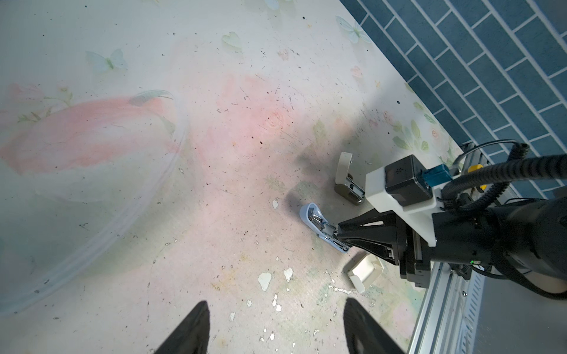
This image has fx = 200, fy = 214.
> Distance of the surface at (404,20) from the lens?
534 mm
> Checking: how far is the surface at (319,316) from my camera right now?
278 mm
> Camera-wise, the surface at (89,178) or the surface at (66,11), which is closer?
the surface at (89,178)
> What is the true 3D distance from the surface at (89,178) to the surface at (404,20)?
760 mm
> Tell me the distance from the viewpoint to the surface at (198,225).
253 mm
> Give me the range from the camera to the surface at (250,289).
255 mm
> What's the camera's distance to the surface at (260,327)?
247 mm
